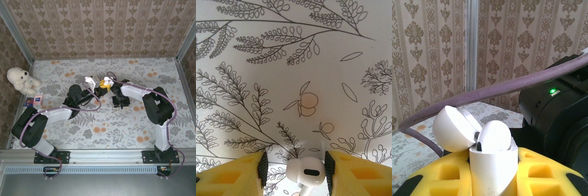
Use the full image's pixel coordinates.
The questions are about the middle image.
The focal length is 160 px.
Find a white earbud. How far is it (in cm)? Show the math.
Pixel: (306, 171)
Opposite edges: (296, 158), (316, 186)
Size in pixels = √((316 - 296)² + (186 - 158)²) = 34 px
Real size ≈ 1.8 cm
Distance = focal length × real size / size in pixels = 160 × 1.8 / 34 = 8.5 cm
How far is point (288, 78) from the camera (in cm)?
7.8
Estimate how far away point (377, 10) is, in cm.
7.1
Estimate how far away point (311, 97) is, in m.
0.08
